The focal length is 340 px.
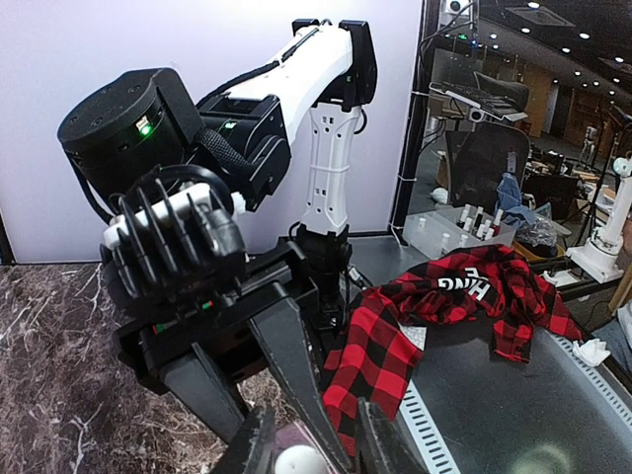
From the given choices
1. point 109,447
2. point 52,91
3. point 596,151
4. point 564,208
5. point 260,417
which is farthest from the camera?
point 596,151

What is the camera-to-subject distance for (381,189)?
0.79 metres

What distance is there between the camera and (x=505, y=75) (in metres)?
3.91

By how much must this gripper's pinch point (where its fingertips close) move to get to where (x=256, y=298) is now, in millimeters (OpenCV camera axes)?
(-25, -28, 50)

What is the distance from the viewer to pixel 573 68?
12.388 feet

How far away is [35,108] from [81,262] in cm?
35.9

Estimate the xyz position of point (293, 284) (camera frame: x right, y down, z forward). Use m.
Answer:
(-0.007, 0.023, 0.166)

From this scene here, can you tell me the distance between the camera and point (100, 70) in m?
0.52

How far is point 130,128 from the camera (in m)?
0.14

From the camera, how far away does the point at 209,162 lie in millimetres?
200

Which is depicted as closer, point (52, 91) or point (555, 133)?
point (52, 91)

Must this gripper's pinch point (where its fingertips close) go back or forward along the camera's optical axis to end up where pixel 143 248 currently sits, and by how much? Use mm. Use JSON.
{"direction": "back", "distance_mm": 21}

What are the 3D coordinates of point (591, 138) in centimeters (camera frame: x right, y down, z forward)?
(472.1, -166.4, 410.5)

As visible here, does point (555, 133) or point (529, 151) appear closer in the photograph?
point (529, 151)

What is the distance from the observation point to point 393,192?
2.621 ft

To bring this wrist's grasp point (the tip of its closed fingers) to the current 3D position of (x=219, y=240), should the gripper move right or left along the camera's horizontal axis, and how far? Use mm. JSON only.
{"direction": "left", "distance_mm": 22}

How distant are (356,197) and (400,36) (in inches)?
15.06

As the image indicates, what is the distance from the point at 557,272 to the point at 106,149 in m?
0.95

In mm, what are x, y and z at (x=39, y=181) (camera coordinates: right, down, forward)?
(-606, -130, 593)

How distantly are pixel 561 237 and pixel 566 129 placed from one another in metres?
4.69

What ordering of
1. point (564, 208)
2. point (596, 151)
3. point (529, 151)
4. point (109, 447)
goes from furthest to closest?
point (596, 151) > point (564, 208) > point (529, 151) > point (109, 447)

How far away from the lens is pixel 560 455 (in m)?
0.31

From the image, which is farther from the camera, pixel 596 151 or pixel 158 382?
pixel 596 151

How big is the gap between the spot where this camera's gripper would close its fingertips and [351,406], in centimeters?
31.8

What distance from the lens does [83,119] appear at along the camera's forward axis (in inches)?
5.31

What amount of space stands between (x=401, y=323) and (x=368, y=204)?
0.36 m

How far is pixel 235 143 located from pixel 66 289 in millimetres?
562
